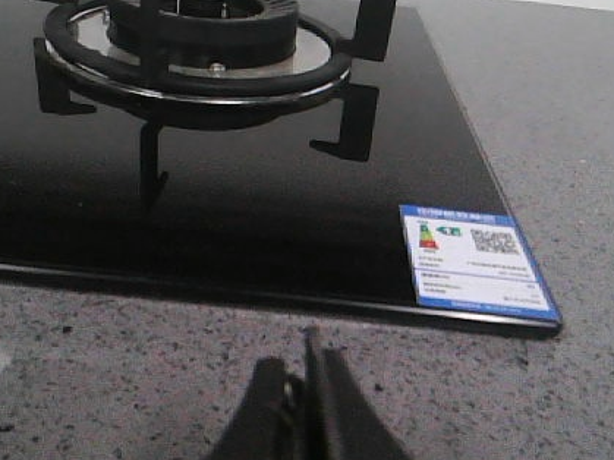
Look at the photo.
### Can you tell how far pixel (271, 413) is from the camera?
9cm

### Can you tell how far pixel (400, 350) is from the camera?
22cm

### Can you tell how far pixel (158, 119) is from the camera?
34cm

